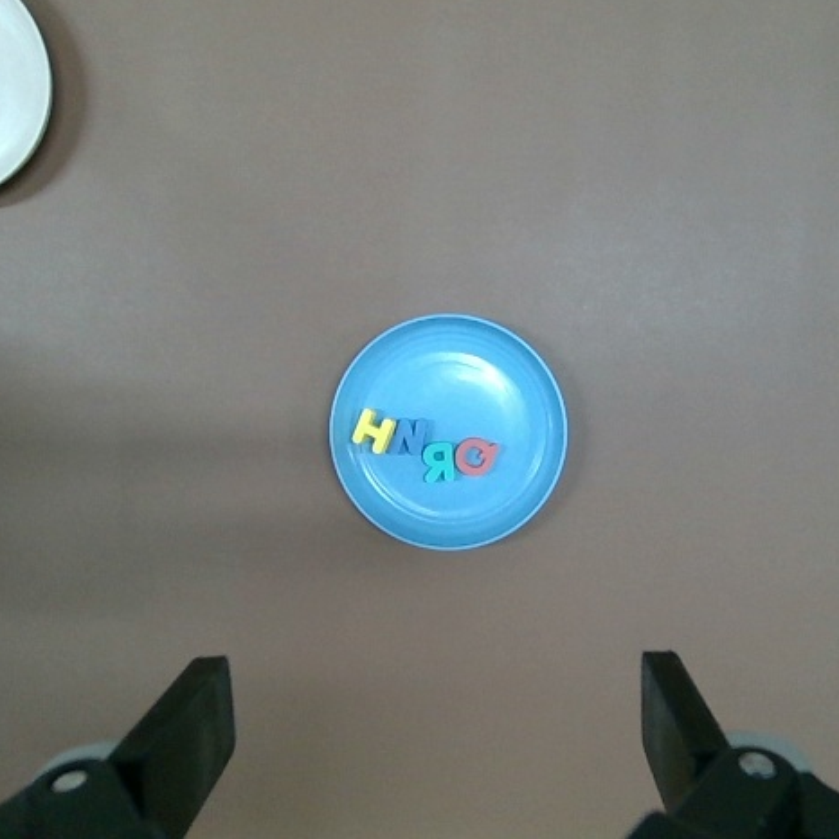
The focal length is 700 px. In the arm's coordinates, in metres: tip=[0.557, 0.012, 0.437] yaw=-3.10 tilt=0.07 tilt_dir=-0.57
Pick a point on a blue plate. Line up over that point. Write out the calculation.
Blue plate: at (447, 424)
Going straight down, the gripper lands at: (494, 439)
Gap right in the picture ≈ -0.040 m
Gap up in the picture ≈ 0.014 m
Picture right, in the arm's axes = (cos(yaw), sin(yaw)) = (cos(-3.10), sin(-3.10)) = (-0.999, -0.042)
Picture up, in the arm's axes = (-sin(yaw), cos(yaw)) = (0.042, -0.999)
Move = gap right × picture right + gap up × picture up = -0.040 × (-0.999, -0.042) + 0.014 × (0.042, -0.999) = (0.041, -0.012) m
Goal = tip + move = (0.557, 0.012) + (0.041, -0.012) = (0.598, 0.000) m
Length of the move = √(0.041² + (-0.012)²) = 0.043 m
Lined up to begin with (within 0.02 m)? 0.043 ≥ 0.02, so no
